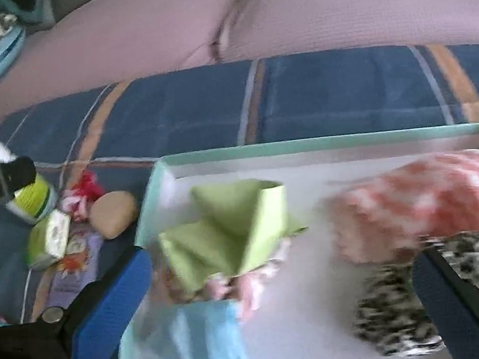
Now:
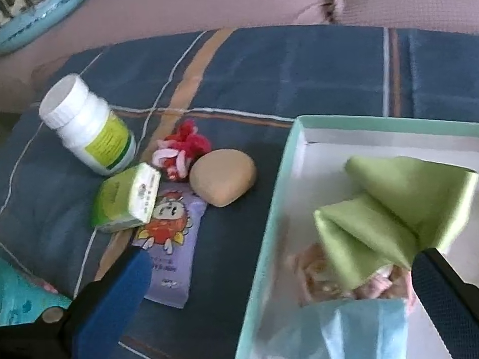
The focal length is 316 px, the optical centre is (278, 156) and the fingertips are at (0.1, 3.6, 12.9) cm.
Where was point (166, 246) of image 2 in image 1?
[76, 274]
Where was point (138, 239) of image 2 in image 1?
[58, 272]
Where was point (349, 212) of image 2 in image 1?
[190, 232]
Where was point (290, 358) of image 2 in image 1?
[156, 354]
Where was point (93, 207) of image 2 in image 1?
[26, 250]
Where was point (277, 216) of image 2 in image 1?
[143, 242]
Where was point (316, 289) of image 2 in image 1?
[175, 297]
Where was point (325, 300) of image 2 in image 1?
[179, 305]
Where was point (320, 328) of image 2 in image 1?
[167, 326]
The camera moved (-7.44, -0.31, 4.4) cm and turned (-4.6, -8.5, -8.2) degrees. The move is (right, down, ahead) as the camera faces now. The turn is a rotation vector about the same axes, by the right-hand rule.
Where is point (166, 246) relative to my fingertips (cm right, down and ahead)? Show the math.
Match in image 1: (76, 274)
Lens distortion: too large to triangulate
Depth by eye ~ 20.5 cm
Right of the camera ~ -7.9 cm
Down from the camera ~ 6.3 cm
From the fingertips = (right, down, depth) - fingertips = (-7.9, 6.3, 20.5) - (0.1, 3.6, 12.9) = (-8.0, 2.7, 7.6) cm
Between the fingers? no
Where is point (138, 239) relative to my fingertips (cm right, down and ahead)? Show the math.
Match in image 1: (58, 272)
Lens distortion: too large to triangulate
Depth by eye ~ 21.5 cm
Right of the camera ~ -10.5 cm
Down from the camera ~ 6.3 cm
From the fingertips = (right, down, depth) - fingertips = (-10.5, 6.3, 21.5) - (0.1, 3.6, 12.9) = (-10.6, 2.7, 8.6) cm
Between the fingers? no
